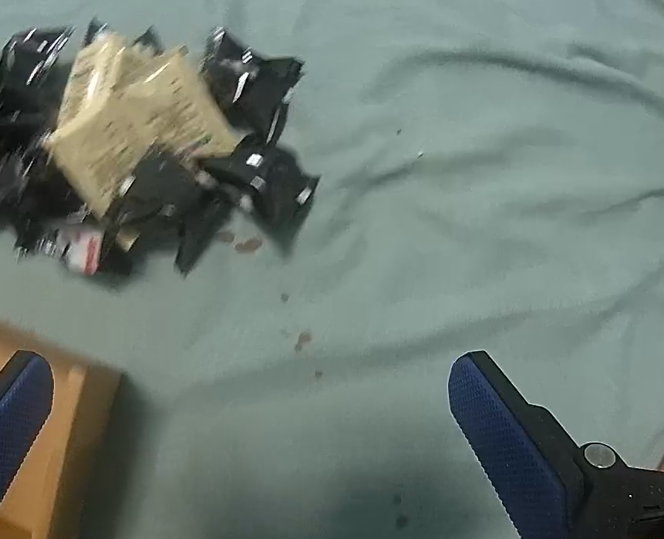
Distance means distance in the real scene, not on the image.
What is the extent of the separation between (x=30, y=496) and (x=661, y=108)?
1.605 feet

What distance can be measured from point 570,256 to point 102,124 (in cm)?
27.6

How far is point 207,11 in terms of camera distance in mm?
251

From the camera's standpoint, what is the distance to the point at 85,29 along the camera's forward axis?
0.241 m

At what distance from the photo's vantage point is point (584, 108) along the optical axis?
28.2 centimetres

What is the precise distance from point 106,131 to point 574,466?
0.776ft

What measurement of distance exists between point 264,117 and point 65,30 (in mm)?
142

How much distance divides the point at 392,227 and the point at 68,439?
0.188 meters

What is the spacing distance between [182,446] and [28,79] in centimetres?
22.7

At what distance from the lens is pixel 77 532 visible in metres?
0.209

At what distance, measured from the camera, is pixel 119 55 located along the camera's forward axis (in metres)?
0.219

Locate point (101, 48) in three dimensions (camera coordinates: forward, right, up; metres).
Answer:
(0.221, -0.124, 0.120)

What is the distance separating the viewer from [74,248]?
0.702ft

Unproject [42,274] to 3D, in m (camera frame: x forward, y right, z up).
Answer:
(0.230, -0.157, -0.006)

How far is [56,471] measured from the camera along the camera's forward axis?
6.34 inches

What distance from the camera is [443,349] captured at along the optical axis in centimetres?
25.2

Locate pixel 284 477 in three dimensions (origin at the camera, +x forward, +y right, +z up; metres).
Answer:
(0.235, -0.021, -0.109)

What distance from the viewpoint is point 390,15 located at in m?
0.263
